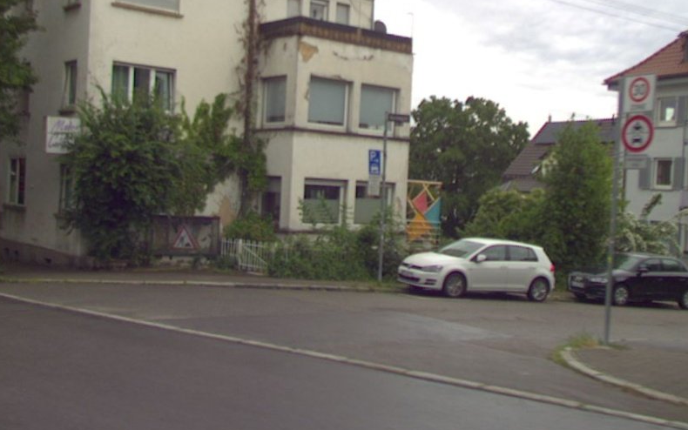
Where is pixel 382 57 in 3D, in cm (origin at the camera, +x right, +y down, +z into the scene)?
(120, -484, 2738)

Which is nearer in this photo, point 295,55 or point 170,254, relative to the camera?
point 170,254

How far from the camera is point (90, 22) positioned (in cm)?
2329

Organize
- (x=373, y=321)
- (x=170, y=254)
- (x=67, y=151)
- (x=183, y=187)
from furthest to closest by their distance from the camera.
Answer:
(x=183, y=187)
(x=170, y=254)
(x=67, y=151)
(x=373, y=321)

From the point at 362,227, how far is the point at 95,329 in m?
16.0

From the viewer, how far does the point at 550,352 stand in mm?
14170

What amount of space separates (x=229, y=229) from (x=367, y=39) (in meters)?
7.25

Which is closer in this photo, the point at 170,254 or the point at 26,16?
the point at 170,254

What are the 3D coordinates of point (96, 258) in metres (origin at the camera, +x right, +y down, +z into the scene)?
(-6.75, 1.15, 23.35)

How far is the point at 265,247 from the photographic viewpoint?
25071mm

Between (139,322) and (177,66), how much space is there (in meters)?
13.6

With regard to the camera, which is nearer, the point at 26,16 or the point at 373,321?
the point at 373,321

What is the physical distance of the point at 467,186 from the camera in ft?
250

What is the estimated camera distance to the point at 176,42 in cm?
2504

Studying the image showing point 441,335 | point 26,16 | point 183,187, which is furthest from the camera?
point 26,16

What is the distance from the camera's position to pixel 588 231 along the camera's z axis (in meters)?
27.0

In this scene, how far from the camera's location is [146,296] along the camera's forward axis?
1688 centimetres

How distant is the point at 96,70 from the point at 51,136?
7.05ft

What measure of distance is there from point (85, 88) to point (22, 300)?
30.2ft

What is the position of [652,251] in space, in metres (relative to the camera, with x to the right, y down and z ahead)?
(10.14, 1.16, 29.22)

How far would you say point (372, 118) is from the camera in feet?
90.7

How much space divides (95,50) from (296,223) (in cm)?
742

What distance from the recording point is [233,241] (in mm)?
25271
